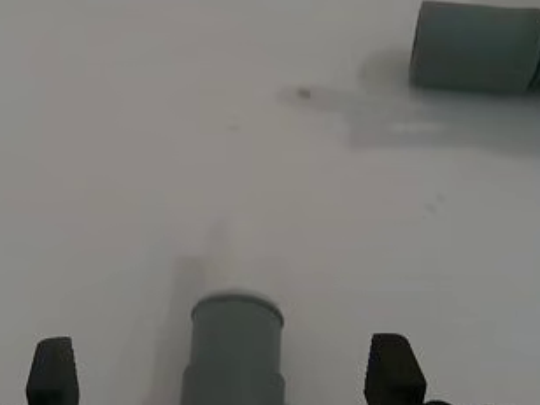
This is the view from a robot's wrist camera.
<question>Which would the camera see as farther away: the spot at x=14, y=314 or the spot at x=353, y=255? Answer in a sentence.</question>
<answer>The spot at x=353, y=255 is further.</answer>
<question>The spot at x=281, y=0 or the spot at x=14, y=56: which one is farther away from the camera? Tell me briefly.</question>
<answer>Farther: the spot at x=281, y=0</answer>
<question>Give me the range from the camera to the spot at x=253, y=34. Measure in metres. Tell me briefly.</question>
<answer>Around 0.264 meters.</answer>
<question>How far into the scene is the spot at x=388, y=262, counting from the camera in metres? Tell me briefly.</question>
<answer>About 0.204 meters from the camera.</answer>
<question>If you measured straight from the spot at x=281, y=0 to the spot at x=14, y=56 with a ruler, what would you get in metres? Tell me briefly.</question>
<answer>0.106 meters</answer>
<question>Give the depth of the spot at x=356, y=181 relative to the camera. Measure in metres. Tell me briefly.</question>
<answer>Estimated at 0.223 meters.</answer>
